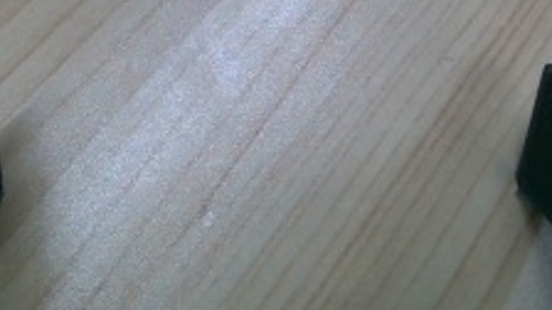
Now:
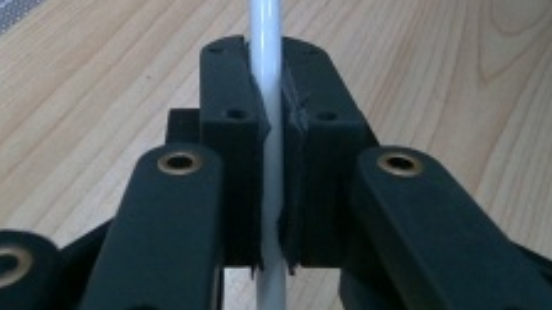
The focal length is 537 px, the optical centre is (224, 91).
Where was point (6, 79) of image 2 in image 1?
out of view
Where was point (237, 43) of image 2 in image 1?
moved
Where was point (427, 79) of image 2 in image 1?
out of view
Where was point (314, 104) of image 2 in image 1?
on the gripper
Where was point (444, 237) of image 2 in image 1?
on the gripper
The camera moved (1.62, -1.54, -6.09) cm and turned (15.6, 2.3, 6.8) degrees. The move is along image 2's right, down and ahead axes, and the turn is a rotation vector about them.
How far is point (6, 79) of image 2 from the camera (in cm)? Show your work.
In image 1: out of view, so can't triangulate
Depth by eye ≈ 19.8 cm
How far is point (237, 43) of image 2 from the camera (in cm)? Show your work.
In image 1: it moved, so can't triangulate
Depth by eye ≈ 11.2 cm
